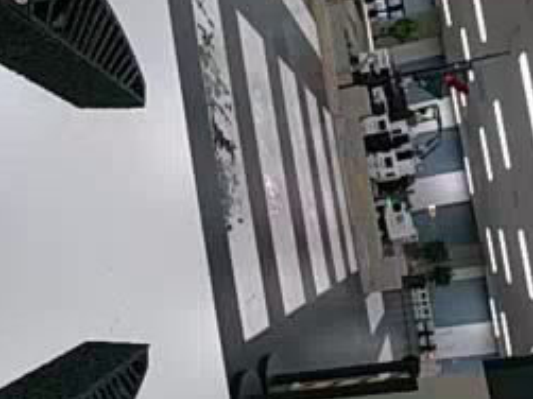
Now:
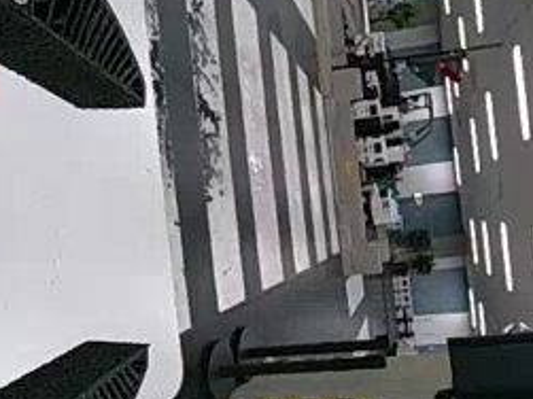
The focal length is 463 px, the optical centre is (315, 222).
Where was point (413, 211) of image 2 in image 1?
[427, 222]
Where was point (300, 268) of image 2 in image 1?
[320, 289]
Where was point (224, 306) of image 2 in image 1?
[249, 335]
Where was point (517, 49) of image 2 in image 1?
[523, 57]
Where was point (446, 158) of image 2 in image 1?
[457, 167]
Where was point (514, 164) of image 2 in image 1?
[529, 171]
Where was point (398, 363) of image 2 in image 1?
[430, 386]
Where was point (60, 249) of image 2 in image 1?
[118, 315]
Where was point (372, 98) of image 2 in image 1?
[380, 114]
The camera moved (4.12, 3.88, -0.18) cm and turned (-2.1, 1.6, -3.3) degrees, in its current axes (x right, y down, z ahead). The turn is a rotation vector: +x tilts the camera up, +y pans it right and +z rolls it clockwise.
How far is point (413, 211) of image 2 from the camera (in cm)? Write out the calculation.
Match in image 1: (427, 222)
Lens distortion: small
With the camera's turn undone = (427, 222) rotated by (2.1, -1.6, 3.3) degrees = (414, 211)
Disparity in x = 414 − 413 = 1 px, too small to triangulate
Depth ≈ 1264.9 cm
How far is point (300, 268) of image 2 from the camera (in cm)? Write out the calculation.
Match in image 1: (320, 289)
Lens distortion: small
With the camera's turn undone = (320, 289) rotated by (2.1, -1.6, 3.3) degrees = (304, 272)
Disparity in x = 304 − 300 = 4 px, too small to triangulate
Depth ≈ 438.2 cm
